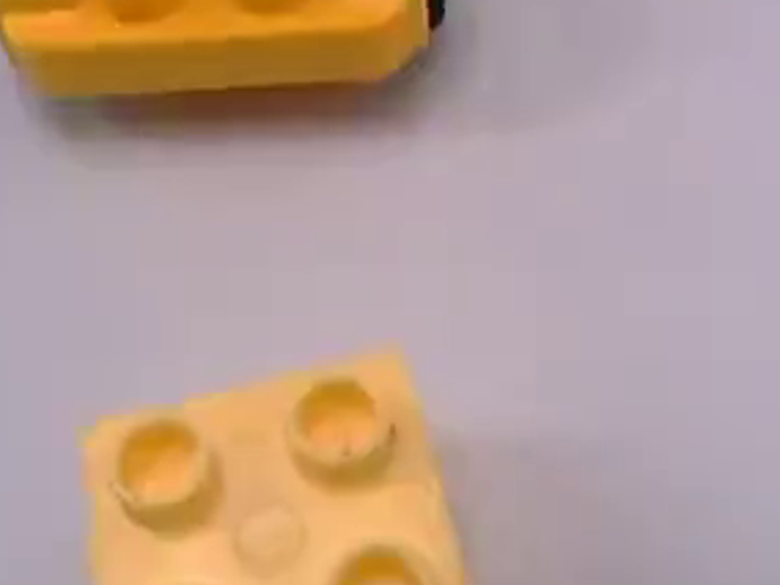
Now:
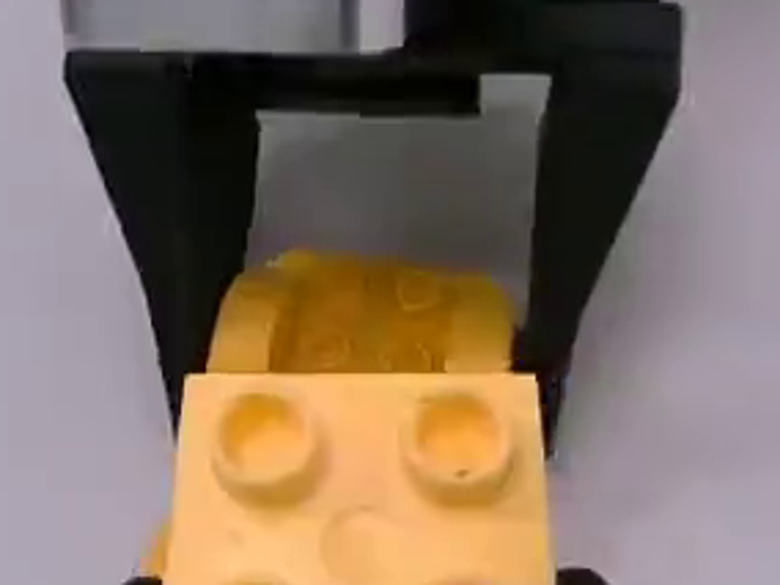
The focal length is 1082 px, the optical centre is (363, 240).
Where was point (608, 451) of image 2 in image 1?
out of view
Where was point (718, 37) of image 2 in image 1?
out of view
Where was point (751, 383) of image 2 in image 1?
out of view
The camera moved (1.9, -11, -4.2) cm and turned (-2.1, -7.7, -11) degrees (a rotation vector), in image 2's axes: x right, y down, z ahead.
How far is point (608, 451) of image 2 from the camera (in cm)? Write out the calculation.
In image 1: out of view, so can't triangulate
Depth by eye ~ 21.7 cm
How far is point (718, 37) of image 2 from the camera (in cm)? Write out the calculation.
In image 1: out of view, so can't triangulate
Depth by eye ~ 27.7 cm
